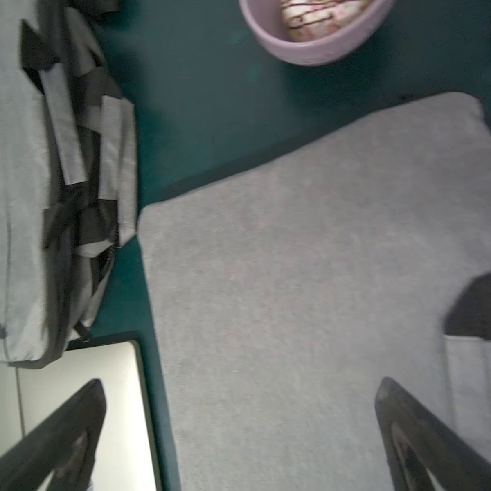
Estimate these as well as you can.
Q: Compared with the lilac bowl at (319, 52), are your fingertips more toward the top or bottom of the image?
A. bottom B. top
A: A. bottom
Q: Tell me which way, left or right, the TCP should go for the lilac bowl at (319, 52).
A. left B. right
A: B. right
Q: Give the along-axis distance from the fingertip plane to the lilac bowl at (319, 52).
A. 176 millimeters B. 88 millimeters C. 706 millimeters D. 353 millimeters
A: A. 176 millimeters
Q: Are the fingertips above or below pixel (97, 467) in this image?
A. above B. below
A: A. above
